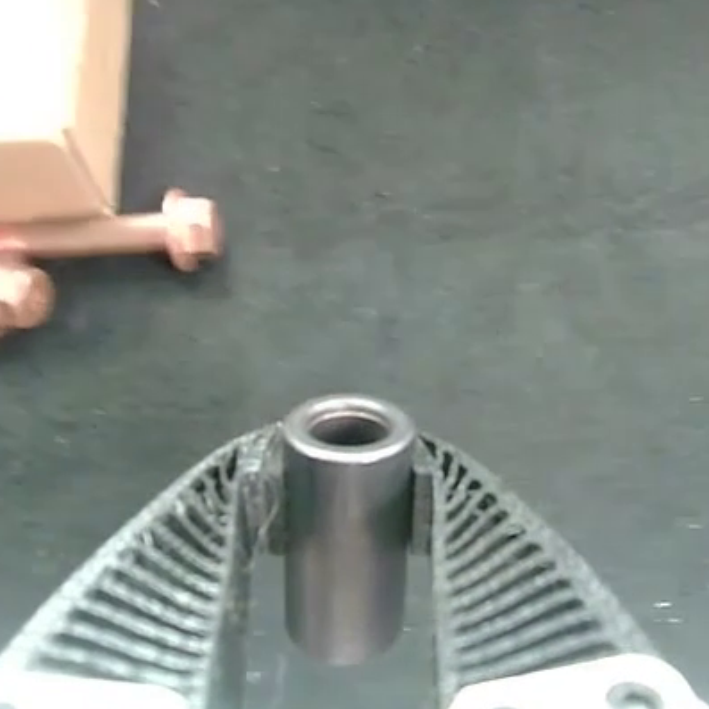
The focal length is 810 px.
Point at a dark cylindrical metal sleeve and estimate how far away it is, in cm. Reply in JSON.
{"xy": [333, 542], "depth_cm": 11.8}
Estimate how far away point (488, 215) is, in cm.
22.8
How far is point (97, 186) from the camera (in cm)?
20.9
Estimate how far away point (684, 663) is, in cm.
18.6
